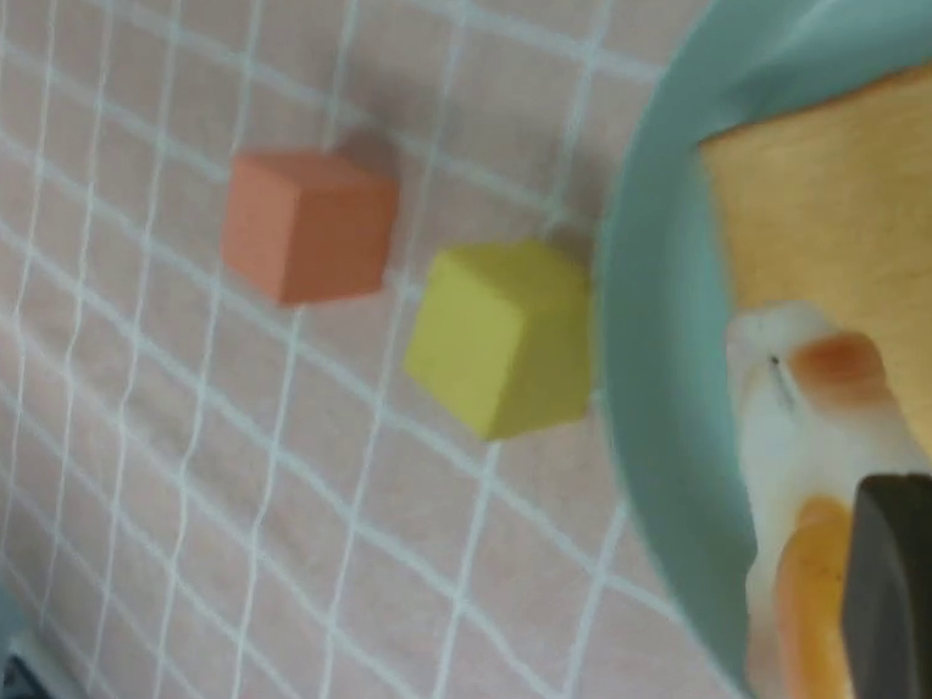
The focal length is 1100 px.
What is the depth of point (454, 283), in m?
0.261
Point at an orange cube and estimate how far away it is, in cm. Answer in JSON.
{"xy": [310, 205], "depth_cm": 30.5}
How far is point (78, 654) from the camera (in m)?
0.508
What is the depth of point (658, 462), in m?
0.250
